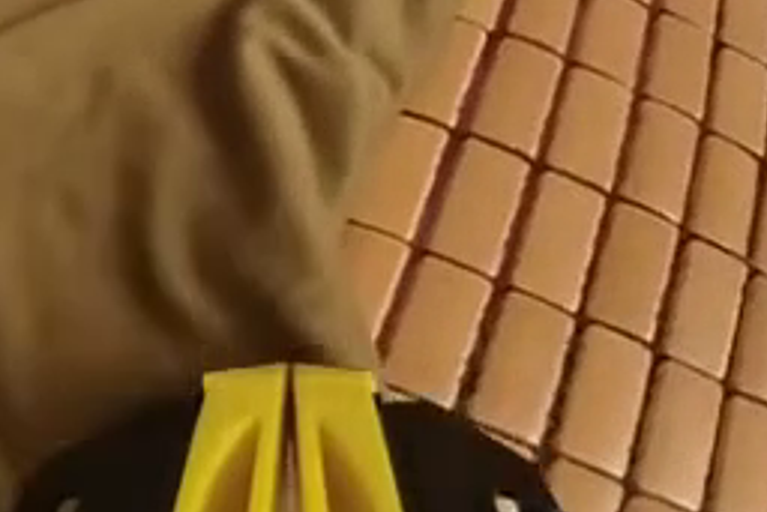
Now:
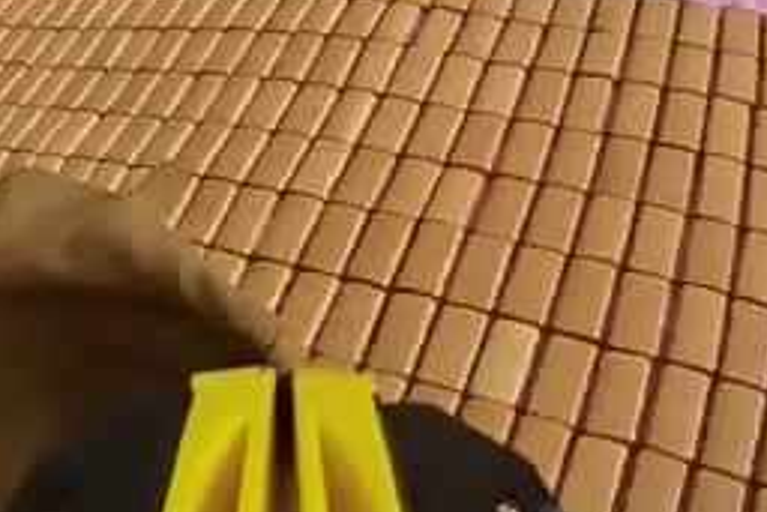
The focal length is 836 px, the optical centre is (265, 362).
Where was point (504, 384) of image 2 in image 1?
out of view
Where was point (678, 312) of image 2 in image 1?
out of view
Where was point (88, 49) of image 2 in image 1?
out of view
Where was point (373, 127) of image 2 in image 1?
out of view
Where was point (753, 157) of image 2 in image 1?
out of view
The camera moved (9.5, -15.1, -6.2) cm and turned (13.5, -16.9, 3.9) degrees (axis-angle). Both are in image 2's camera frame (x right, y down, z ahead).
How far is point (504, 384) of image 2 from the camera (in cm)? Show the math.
Same point in image 1: out of view, so can't triangulate
Depth ≈ 30.7 cm
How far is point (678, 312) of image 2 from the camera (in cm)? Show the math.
Same point in image 1: out of view, so can't triangulate
Depth ≈ 30.3 cm
